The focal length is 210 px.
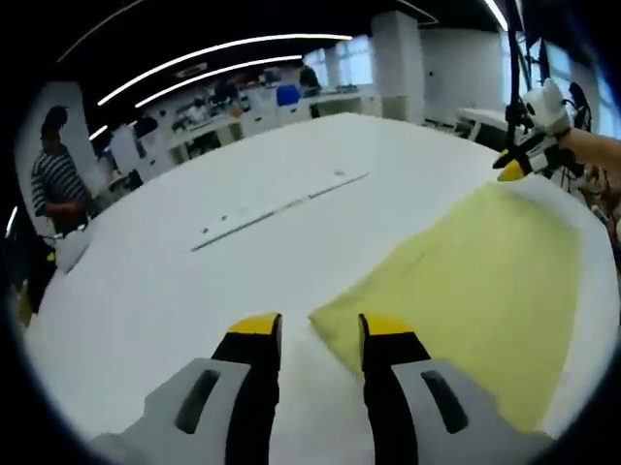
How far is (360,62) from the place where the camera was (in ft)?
11.217

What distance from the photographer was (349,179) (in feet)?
1.056

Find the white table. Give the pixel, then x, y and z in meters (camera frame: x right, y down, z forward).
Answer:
(223,262), at (-0.108, 0.038, 0.212)

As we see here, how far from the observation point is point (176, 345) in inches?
5.17

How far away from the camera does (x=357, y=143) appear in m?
0.473

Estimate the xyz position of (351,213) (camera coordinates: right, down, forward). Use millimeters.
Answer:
(40, -18, 253)

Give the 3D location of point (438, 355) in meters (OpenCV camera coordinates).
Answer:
(0.086, 0.092, 0.109)

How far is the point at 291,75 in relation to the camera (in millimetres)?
4235

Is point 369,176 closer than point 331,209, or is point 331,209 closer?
point 331,209

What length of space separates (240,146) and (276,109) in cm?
157.1

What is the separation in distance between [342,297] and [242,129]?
211.8 cm

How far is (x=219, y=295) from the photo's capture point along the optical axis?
0.577 feet

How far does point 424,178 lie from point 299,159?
0.258m

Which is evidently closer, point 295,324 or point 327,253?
point 295,324

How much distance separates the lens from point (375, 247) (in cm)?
20.4

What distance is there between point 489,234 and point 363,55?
16.097 feet

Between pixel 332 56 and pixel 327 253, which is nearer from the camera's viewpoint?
pixel 327 253

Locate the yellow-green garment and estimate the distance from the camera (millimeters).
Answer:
(466, 281), 153 millimeters

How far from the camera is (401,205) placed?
0.834ft
